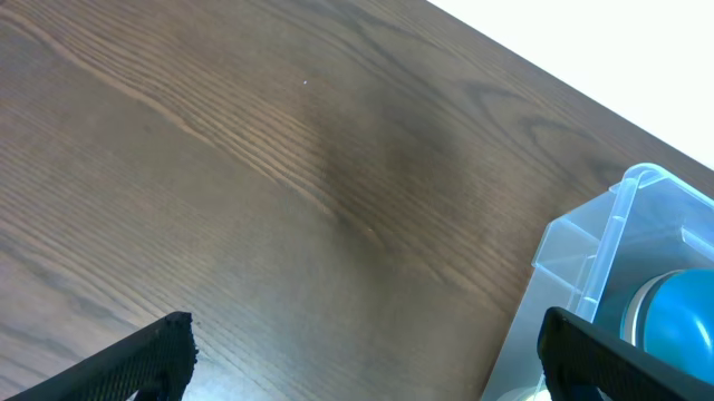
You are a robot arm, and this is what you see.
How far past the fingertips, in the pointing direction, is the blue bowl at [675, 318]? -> 7.2 inches from the fingertips.
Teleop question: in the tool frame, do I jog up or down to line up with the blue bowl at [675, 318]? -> Shift down.
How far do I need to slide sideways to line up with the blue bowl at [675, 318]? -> That's 11.6 inches to the right.
